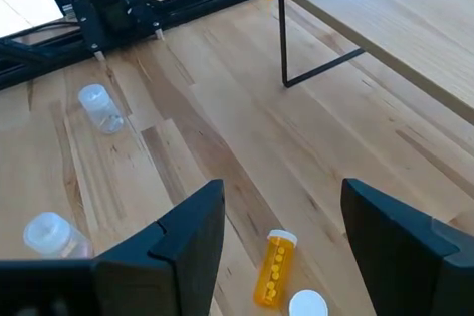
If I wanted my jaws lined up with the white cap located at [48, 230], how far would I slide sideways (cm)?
19.2cm to the left
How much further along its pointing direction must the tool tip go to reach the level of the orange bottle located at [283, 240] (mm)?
148mm
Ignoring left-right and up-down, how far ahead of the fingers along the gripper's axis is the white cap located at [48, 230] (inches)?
5.4in
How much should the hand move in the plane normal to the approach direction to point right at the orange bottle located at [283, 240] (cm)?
1.2cm to the right, 13.6cm down
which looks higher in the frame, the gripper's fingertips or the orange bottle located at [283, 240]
the gripper's fingertips
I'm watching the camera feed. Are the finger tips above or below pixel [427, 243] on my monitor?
above
